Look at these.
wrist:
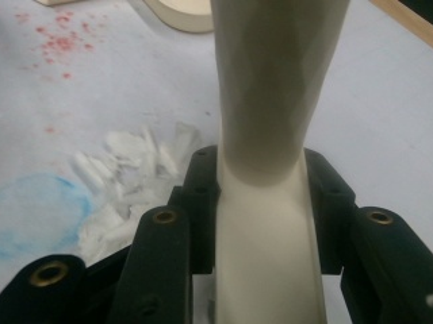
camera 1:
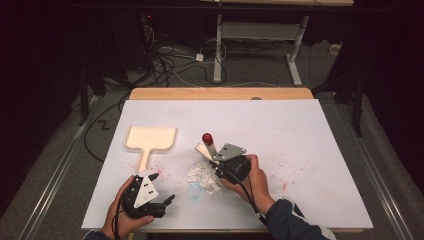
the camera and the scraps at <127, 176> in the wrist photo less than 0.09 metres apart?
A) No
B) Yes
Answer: A
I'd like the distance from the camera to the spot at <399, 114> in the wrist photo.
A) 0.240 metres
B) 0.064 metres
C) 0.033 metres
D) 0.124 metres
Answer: A
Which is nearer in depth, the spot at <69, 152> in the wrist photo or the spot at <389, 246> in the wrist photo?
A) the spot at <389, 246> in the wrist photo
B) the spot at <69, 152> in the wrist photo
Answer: A
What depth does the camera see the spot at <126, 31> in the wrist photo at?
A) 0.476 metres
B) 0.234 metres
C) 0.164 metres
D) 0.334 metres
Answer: B
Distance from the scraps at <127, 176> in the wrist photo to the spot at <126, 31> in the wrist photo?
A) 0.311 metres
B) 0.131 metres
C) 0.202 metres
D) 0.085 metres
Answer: B
